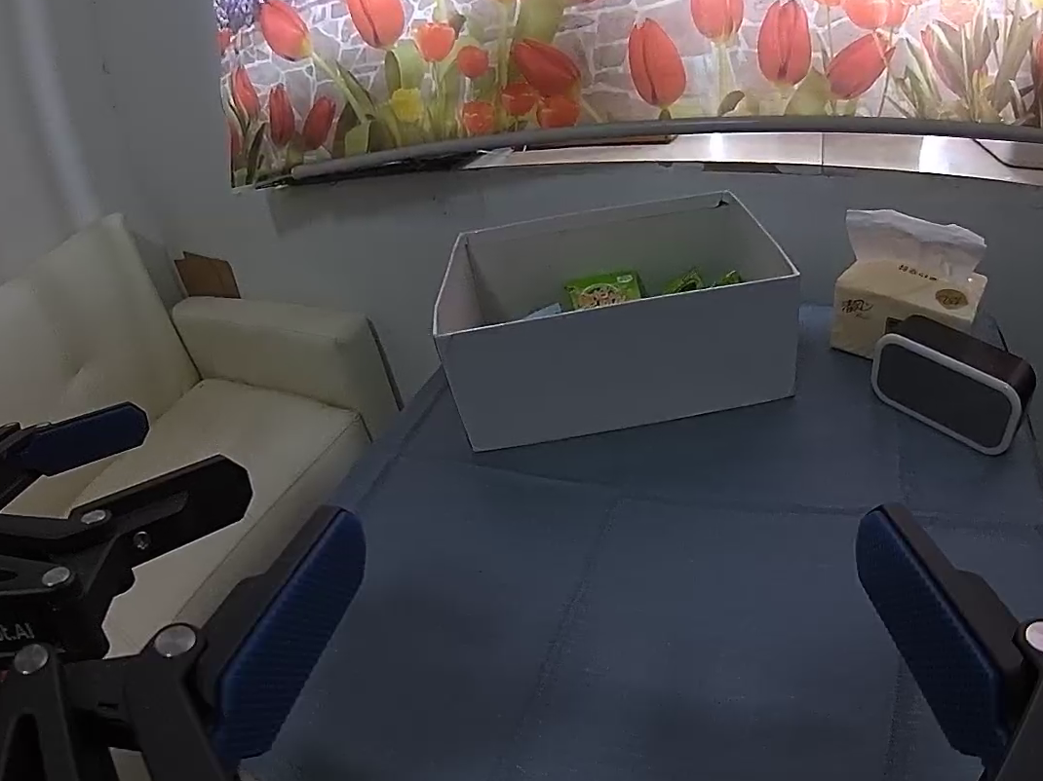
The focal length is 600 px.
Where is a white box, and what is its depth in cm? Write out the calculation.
Position in the image: (661, 357)
Edges: (437, 347), (798, 287)
Size in pixels = sqrt((798 - 437)^2 + (347 - 287)^2) = 366 px
Actual size ≈ 28.2 cm
Distance from the camera = focal length * actual size / size in pixels = 600 * 28.2 / 366 = 46.2 cm
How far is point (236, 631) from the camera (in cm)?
6.7
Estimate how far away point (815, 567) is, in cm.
36.0
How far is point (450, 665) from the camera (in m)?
0.332
